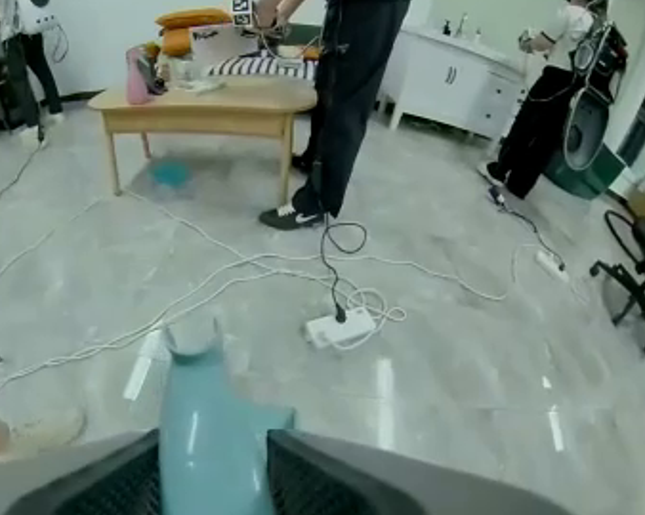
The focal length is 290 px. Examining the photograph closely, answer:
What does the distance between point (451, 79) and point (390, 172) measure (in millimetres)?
1104

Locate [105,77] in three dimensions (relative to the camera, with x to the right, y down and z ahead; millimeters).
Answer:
(-1986, -1923, 2136)

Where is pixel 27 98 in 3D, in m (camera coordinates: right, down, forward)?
(-2.258, -1.460, 1.437)

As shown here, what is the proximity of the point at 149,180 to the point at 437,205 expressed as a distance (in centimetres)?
153.9

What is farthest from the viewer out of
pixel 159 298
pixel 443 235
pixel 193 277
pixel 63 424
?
pixel 443 235

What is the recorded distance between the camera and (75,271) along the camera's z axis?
31.98 inches

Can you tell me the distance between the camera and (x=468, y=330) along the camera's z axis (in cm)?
107.1

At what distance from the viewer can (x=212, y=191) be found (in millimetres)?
1308

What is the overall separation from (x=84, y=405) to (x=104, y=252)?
615 millimetres

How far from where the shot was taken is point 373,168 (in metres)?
1.772

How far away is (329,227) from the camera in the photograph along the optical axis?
4.198ft

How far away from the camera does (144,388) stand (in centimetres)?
63.0

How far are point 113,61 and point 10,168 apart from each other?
1573 mm

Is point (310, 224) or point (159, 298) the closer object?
point (159, 298)

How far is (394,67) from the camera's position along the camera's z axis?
225.9 centimetres

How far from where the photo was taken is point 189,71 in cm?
115.0

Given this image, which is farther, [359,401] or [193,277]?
[193,277]

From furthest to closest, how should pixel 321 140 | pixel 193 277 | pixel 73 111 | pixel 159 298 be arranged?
pixel 73 111 → pixel 321 140 → pixel 193 277 → pixel 159 298

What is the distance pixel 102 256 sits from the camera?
2.932 feet

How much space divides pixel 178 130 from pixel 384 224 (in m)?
0.974

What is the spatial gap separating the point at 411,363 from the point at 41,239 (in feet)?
5.089

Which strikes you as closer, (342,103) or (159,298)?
(159,298)

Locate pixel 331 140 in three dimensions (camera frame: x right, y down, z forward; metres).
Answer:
(0.044, -0.414, 1.033)
